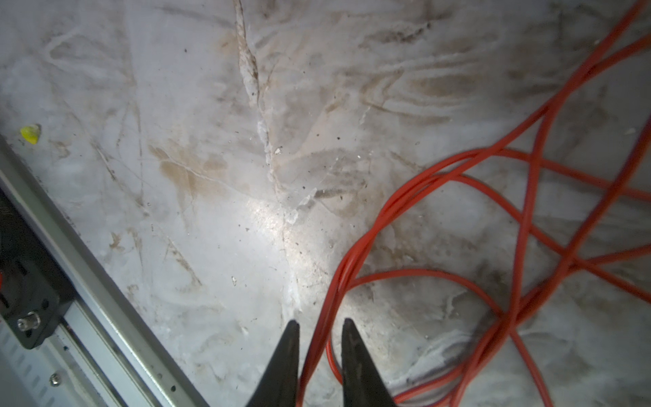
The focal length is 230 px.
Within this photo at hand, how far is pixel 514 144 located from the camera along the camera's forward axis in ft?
0.336

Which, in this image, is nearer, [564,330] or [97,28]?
[564,330]

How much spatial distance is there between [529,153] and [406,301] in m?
0.086

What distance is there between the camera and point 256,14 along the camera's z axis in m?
0.126

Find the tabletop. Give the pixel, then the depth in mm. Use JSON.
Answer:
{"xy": [177, 211], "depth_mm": 151}

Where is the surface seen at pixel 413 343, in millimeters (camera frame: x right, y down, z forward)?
(49, 70, 121)

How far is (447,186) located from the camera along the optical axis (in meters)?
0.111

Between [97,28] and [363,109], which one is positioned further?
[97,28]

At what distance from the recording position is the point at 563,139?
9.8 cm

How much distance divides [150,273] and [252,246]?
8.4cm

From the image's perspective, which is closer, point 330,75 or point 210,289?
point 330,75

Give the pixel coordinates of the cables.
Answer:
(531, 197)

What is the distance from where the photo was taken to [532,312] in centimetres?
10.5

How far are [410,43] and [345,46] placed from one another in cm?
3.1

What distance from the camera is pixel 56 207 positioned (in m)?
0.181

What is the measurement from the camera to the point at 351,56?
0.116m

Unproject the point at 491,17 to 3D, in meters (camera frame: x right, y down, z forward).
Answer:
(0.075, -0.075, 0.100)

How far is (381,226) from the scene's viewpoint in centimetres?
11.8

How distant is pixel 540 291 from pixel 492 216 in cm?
3.8
